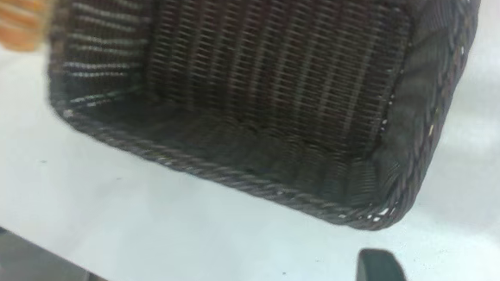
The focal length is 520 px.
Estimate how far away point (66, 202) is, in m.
0.552
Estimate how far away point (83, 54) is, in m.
0.407
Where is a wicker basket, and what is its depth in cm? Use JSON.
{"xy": [263, 84], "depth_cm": 45.5}
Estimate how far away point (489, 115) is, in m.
0.411
